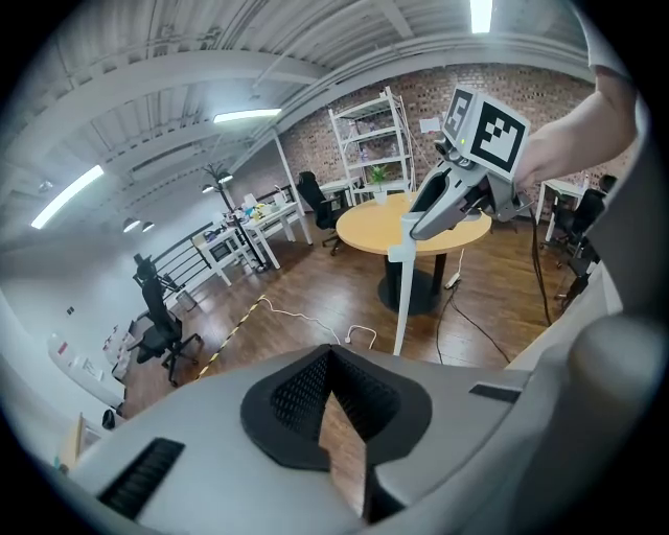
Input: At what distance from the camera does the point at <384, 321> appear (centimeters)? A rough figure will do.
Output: About 117 cm.
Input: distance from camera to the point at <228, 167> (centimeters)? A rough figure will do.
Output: About 529 cm.
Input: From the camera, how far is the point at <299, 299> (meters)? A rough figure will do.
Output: About 1.64 m.
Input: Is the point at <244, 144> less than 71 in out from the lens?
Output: No.
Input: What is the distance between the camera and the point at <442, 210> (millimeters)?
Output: About 157 mm.
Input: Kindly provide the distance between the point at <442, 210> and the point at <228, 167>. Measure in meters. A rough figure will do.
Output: About 7.80 m.
